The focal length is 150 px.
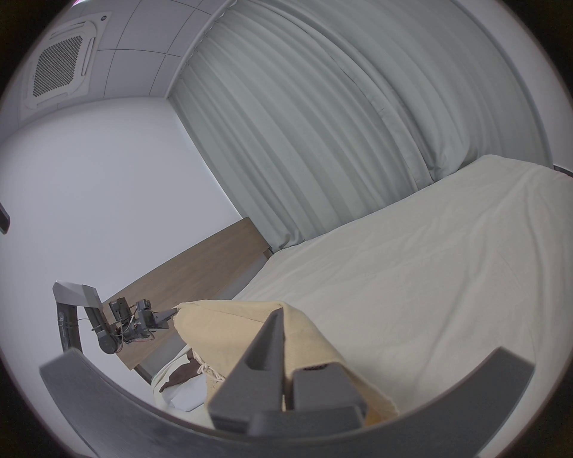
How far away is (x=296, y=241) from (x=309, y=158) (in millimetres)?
729

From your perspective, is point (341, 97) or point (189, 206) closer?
point (341, 97)

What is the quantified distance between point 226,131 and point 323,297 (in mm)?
1539

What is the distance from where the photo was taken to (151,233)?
3.041 feet

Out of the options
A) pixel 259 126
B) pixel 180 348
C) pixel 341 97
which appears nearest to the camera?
pixel 180 348

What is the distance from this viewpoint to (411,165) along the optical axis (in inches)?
30.34

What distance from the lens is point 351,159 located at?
94.1cm

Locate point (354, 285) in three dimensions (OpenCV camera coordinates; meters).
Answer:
(0.239, 0.191, 0.489)

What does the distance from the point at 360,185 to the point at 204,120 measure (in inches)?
62.78

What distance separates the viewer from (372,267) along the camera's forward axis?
1.688 ft

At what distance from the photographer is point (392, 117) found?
68.8cm

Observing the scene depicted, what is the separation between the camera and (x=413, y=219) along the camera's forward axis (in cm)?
58.6

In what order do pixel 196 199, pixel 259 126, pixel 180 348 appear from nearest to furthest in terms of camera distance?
1. pixel 180 348
2. pixel 259 126
3. pixel 196 199

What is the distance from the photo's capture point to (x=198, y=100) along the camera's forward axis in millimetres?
1219

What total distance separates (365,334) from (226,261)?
114.5 cm

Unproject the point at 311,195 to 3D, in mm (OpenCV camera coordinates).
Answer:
(205, -266, 1195)

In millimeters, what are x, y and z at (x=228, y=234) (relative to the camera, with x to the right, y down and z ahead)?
(-510, 41, 1344)

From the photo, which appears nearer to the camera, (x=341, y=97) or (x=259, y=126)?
(x=341, y=97)

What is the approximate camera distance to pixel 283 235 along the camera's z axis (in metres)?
1.46

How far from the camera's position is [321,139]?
98.6cm

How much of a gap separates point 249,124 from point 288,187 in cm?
64.9

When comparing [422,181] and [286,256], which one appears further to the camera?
[286,256]

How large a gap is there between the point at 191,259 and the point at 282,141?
112.7 cm
